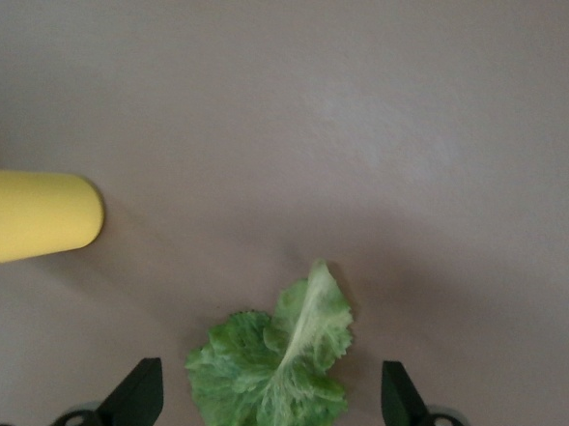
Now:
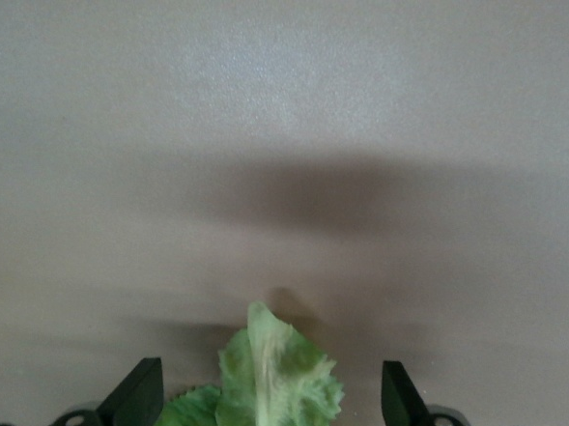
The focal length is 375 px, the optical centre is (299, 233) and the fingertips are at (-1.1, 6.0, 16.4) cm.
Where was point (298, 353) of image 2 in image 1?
[333, 300]
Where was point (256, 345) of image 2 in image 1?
[310, 286]
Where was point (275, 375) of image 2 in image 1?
[315, 309]
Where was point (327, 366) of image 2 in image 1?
[347, 318]
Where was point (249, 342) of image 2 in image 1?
[306, 284]
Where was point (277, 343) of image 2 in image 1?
[323, 288]
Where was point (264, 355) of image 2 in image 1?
[313, 293]
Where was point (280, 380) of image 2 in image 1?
[316, 313]
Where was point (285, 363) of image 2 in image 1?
[324, 303]
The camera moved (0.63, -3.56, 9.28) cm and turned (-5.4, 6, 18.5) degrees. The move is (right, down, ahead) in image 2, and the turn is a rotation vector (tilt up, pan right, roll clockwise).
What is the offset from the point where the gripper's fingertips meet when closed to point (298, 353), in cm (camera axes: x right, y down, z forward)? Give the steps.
Same point in image 1: (333, 300)
Lens distortion: small
Corrected for the turn = (333, 300) rotated by (5.4, -6, -18.5) degrees = (308, 257)
Parallax in y = 257 - 353 = -96 px
Pixels from centre = 257 - 233 = 24 px
Depth = (focal length * move down - pixels from centre * move ahead) / parallax = (375 * (-3.56) - 24 * 9.28) / (-96) = (-1335 - 222.72) / (-96) = -1557.72 / (-96) = 16.2 cm
Right of the camera = (x - centre x) * depth / focal length = (298 - 299) * 16.2 / 375 = 0.0 cm
Down from the camera = (y - centre y) * depth / focal length = (353 - 233) * 16.2 / 375 = 5.2 cm
Offset = (right, down, depth) - fingertips = (0.0, 5.2, 16.2) - (-1.1, 6.0, 16.4) = (1.1, -0.8, -0.2) cm
Would closing now pinch that exact spot? yes
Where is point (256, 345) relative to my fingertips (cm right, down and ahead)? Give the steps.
Same point in image 1: (310, 286)
Lens distortion: small
Corrected for the turn = (310, 286) rotated by (5.4, -6, -18.5) degrees = (282, 251)
Parallax in y = 251 - 345 = -94 px
Pixels from centre = 251 - 233 = 18 px
Depth = (focal length * move down - pixels from centre * move ahead) / parallax = (375 * (-3.56) - 18 * 9.28) / (-94) = (-1335 - 167.04) / (-94) = -1502.04 / (-94) = 16.0 cm
Right of the camera = (x - centre x) * depth / focal length = (256 - 299) * 16.0 / 375 = -1.8 cm
Down from the camera = (y - centre y) * depth / focal length = (345 - 233) * 16.0 / 375 = 4.8 cm
Offset = (right, down, depth) - fingertips = (-1.8, 4.8, 16.0) - (-1.1, 6.0, 16.4) = (-0.7, -1.2, -0.4) cm
Would closing now pinch that exact spot? maybe
